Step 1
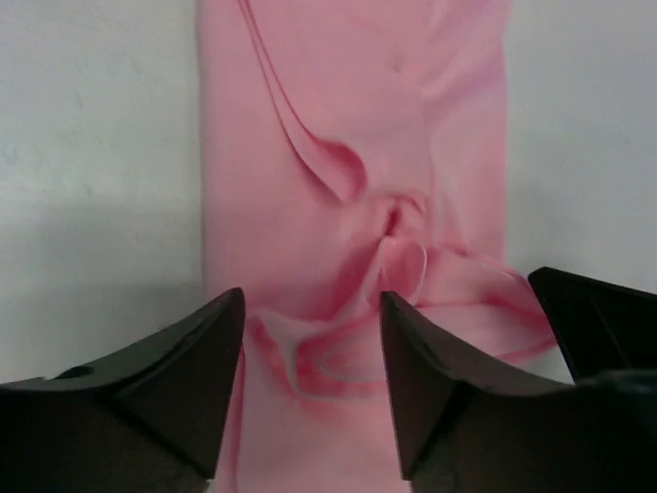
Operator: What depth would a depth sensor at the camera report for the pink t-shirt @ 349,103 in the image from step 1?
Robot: 23.3 cm
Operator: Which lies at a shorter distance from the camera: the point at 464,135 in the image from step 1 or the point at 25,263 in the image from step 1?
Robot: the point at 25,263 in the image from step 1
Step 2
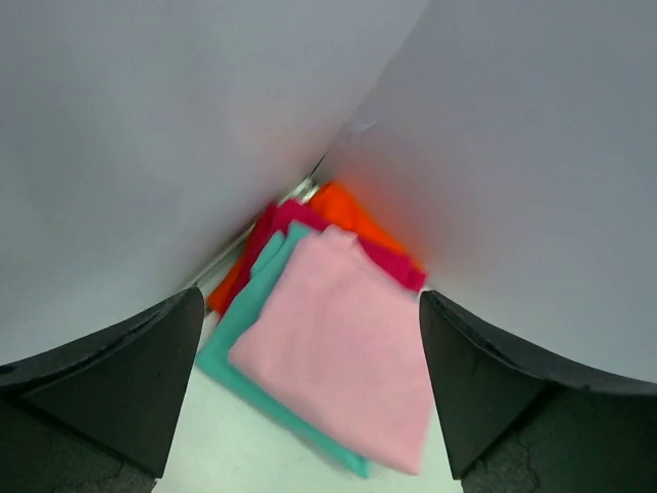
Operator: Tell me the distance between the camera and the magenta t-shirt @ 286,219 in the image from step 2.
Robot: 42.8 cm
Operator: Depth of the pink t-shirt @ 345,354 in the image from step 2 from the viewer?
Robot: 37.1 cm
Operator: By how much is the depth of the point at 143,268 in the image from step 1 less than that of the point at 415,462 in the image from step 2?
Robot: 19.1 cm
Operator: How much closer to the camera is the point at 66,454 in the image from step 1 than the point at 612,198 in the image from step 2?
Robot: 29.2 cm
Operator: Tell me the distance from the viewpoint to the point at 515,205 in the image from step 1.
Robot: 31.7 cm
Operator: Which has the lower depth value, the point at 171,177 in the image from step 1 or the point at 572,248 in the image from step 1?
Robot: the point at 171,177 in the image from step 1
